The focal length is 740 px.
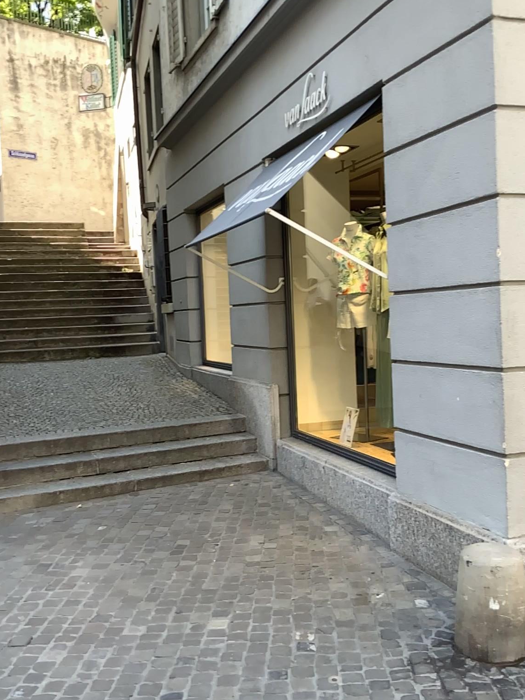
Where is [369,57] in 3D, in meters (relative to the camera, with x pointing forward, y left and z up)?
(4.41, -0.64, 1.76)

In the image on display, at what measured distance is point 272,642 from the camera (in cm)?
334

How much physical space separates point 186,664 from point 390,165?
2822 mm

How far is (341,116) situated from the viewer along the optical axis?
4.89 meters

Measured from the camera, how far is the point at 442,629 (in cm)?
339

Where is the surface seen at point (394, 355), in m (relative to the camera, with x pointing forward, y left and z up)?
(4.31, -0.77, -0.03)

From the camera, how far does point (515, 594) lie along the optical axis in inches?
123

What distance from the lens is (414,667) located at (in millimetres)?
3069

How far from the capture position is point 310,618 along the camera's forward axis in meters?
3.56

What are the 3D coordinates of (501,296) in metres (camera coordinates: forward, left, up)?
(3.40, -1.11, 0.25)

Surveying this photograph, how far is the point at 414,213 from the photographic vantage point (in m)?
4.03

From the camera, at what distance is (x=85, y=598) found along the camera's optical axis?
394 cm

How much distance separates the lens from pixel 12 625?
12.0 feet

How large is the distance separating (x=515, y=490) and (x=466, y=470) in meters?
0.30

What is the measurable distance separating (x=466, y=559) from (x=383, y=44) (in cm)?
287
